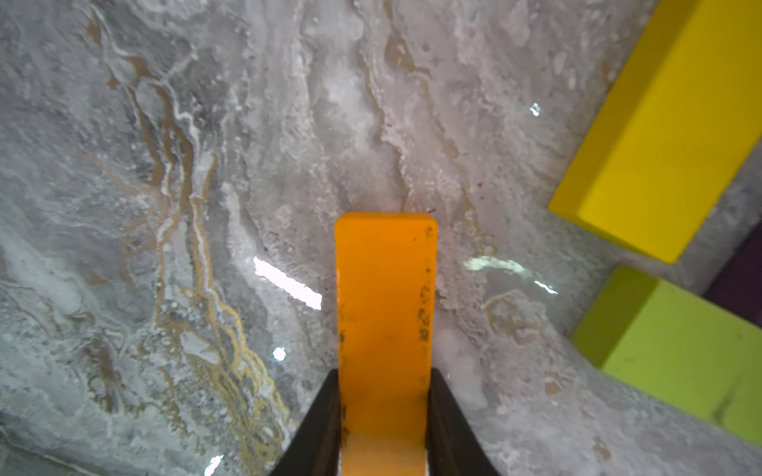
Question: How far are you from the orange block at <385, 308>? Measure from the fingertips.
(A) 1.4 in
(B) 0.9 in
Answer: A

